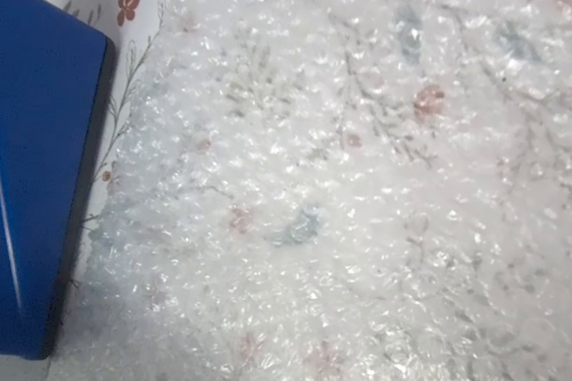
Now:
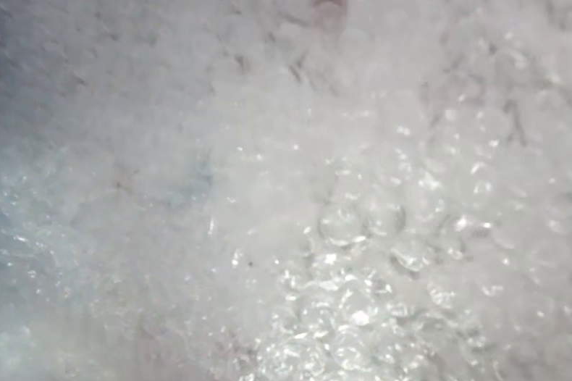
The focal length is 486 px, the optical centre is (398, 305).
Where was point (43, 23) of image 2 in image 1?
[181, 96]
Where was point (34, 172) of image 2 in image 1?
[155, 210]
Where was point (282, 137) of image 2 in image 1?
[382, 195]
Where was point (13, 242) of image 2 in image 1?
[126, 266]
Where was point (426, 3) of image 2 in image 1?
[504, 109]
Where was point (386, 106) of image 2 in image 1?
[469, 177]
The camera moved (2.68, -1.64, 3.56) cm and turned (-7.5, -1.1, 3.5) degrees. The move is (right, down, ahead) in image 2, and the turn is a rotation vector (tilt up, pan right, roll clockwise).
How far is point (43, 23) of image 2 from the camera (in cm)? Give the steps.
In image 1: (181, 96)
Lens distortion: small, but non-square pixels can throw off triangulation
Estimated depth ≈ 17.5 cm
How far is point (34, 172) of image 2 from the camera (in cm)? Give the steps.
In image 1: (155, 210)
Lens distortion: small, but non-square pixels can throw off triangulation
Estimated depth ≈ 18.2 cm
